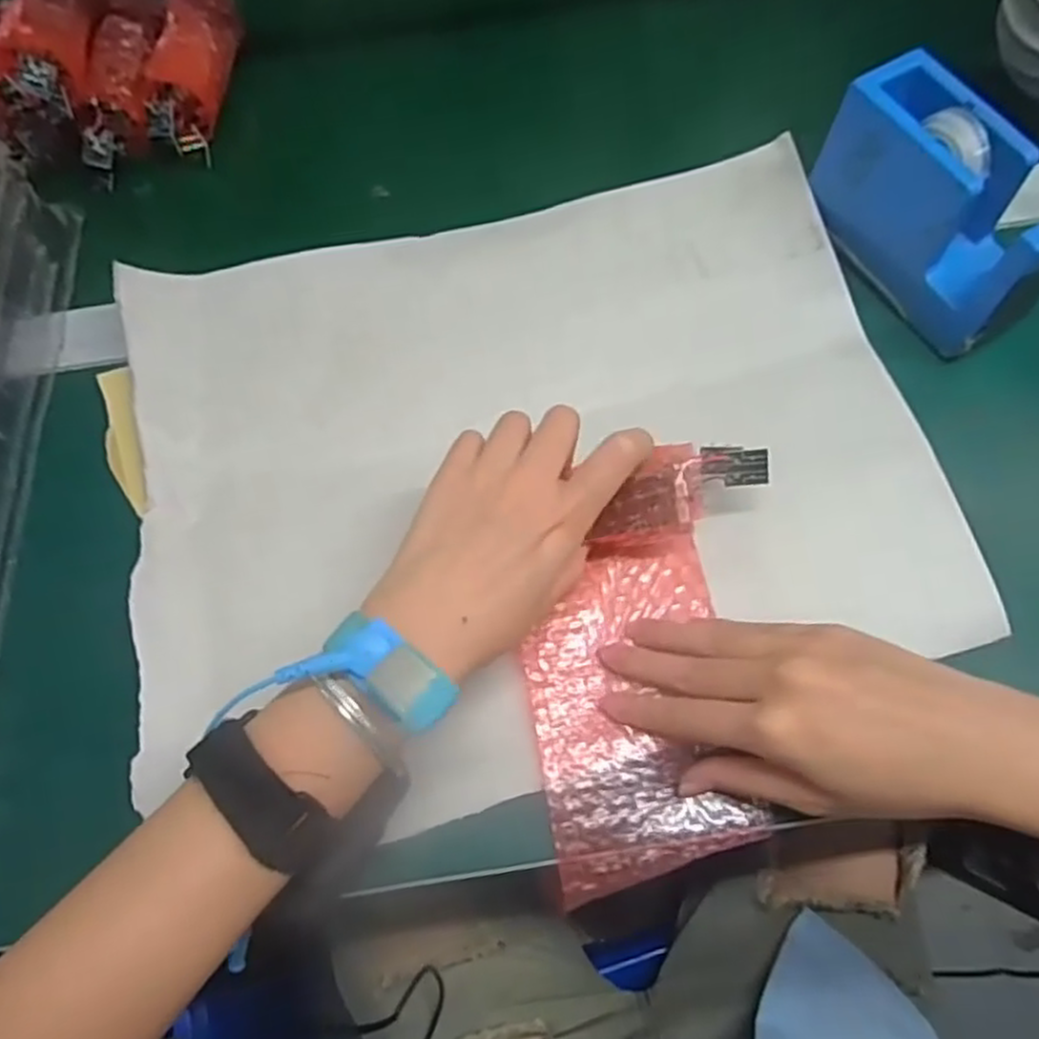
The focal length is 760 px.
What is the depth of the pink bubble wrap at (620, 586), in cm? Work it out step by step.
Edge pixels: (658, 446), (661, 877)
Physical size ~ 19.0 cm
Size in the image = sqrt((661 - 658)**2 + (877 - 446)**2) = 431 px
Distance = focal length * physical size / size in the image = 760 * 19.0 / 431 = 33.5 cm
